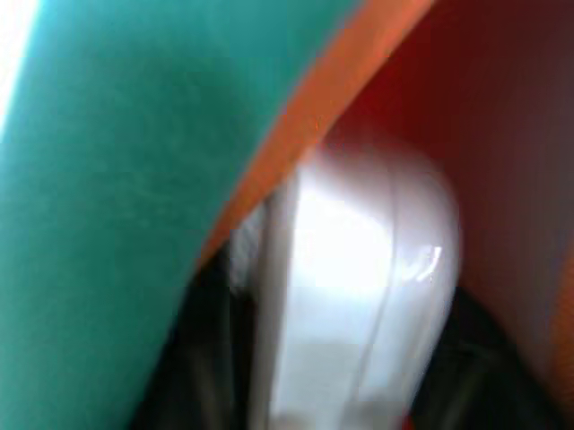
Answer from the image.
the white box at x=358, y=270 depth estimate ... 5 centimetres
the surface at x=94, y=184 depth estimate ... 5 centimetres
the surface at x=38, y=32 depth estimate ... 5 centimetres
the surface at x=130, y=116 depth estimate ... 5 centimetres
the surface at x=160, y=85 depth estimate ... 5 centimetres
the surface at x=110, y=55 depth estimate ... 5 centimetres
